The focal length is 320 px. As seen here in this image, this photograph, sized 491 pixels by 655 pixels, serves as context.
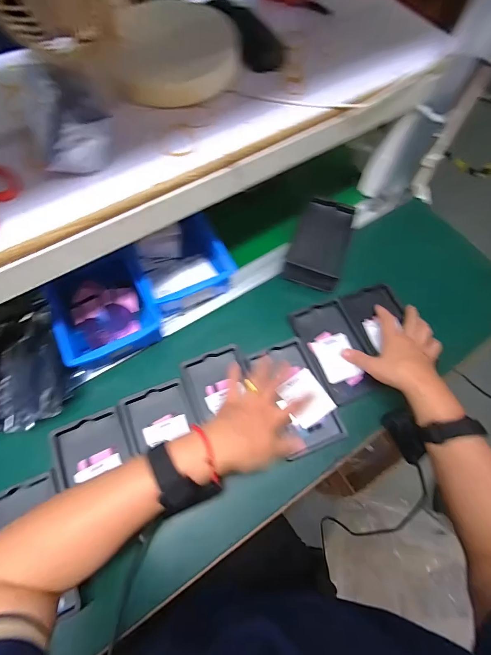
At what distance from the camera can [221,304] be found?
1.793 feet

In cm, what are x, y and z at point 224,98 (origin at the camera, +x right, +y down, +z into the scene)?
(-2.4, -27.2, 39.1)

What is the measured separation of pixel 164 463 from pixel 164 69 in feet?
1.430

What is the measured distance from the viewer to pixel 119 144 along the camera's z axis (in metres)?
0.346

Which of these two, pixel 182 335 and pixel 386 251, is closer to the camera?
pixel 182 335

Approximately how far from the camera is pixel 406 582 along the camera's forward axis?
36.12 inches

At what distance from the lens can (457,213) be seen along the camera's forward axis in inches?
74.20

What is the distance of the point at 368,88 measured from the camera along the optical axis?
1.302 feet

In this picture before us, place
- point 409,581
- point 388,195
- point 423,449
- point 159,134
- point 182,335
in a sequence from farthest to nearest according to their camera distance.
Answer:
point 409,581, point 388,195, point 182,335, point 423,449, point 159,134

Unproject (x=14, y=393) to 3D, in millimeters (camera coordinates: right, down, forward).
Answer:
(-304, 87, 423)

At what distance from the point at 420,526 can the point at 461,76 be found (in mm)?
1049

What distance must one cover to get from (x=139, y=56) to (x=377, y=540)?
1258 millimetres

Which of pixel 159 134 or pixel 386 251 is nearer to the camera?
pixel 159 134

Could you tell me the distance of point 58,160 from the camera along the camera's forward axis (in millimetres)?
306

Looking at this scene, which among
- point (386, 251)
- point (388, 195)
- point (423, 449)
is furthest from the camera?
point (386, 251)

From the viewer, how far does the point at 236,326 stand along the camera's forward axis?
55.8 cm

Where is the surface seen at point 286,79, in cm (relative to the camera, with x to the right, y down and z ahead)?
(5.1, -30.8, 41.0)

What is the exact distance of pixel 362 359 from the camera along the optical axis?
476 millimetres

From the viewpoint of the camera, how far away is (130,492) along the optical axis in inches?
12.44

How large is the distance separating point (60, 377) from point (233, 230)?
1.210 feet

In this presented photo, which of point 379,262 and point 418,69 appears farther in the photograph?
point 379,262

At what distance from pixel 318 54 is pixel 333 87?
76 mm

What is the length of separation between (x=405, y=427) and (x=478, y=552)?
144 mm
